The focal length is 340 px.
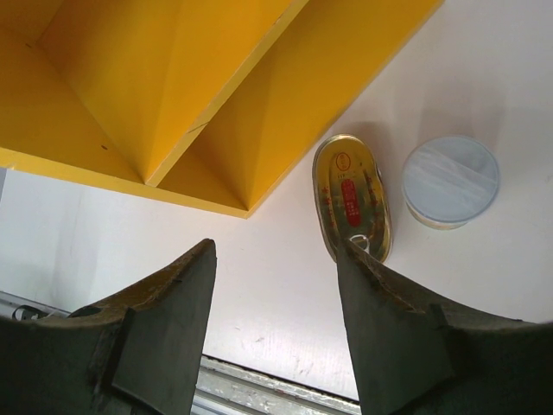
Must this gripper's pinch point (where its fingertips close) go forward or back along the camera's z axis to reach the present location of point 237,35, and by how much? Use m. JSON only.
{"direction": "forward", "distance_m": 0.098}

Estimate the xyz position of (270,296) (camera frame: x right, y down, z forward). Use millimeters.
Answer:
(-10, 110, 413)

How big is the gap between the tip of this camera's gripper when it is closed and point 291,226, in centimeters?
26.6

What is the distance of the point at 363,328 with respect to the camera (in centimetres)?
10.4

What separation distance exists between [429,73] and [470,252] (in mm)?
200

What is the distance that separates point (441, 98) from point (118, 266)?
19.51 inches

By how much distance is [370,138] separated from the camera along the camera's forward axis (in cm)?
39.2

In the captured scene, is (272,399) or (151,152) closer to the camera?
(151,152)

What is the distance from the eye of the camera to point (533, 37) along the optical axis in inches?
13.43

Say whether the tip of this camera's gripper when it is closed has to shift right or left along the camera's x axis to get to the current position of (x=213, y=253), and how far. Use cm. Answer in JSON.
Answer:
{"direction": "left", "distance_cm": 2.6}

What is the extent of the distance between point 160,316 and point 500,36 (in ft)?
1.41

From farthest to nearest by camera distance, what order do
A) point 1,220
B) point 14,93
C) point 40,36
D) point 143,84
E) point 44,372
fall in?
point 1,220
point 40,36
point 143,84
point 14,93
point 44,372

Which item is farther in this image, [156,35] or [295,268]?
[295,268]

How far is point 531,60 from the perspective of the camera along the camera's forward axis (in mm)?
339

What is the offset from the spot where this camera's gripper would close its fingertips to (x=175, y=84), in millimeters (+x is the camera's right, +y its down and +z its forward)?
(-80, -114, 116)

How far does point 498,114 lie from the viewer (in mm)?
344

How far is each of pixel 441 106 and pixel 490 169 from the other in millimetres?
128

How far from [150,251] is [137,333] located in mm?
460

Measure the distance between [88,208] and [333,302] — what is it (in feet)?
1.41

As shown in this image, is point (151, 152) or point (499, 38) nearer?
point (151, 152)

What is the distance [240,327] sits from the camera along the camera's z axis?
0.42m

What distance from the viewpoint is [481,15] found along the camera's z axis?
0.36 metres

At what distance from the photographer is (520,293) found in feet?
1.04

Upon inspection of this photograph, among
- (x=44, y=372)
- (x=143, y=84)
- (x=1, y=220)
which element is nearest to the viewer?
(x=44, y=372)

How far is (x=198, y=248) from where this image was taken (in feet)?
0.42

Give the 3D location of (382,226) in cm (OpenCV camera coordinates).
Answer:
(10.2, 1.9, 33.6)

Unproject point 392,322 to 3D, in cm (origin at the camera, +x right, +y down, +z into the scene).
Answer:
(2.6, 2.7, 7.8)
